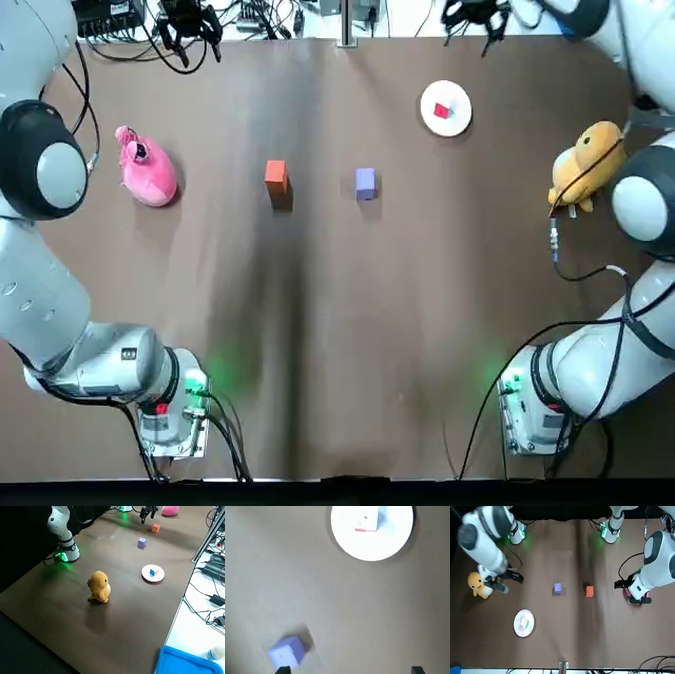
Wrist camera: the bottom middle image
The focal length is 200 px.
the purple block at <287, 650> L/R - Left.
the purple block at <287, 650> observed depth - 48.8 centimeters.
